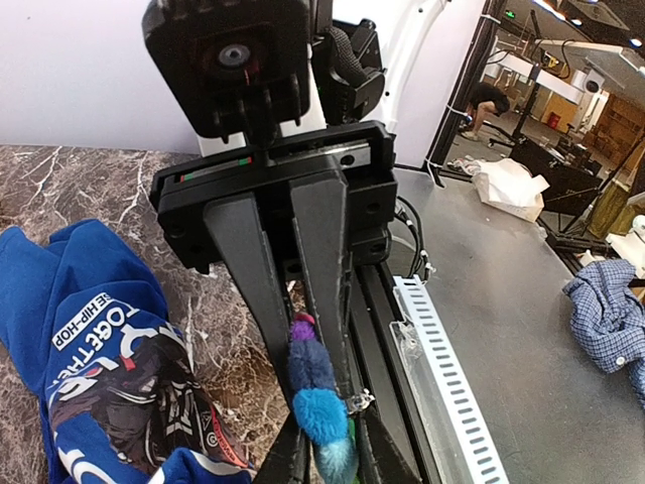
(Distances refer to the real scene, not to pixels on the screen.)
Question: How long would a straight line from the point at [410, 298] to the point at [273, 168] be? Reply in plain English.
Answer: Approximately 31.8 cm.

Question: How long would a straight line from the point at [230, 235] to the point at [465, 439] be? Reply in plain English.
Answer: Approximately 29.1 cm.

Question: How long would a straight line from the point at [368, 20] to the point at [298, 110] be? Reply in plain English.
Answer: Approximately 19.1 cm.

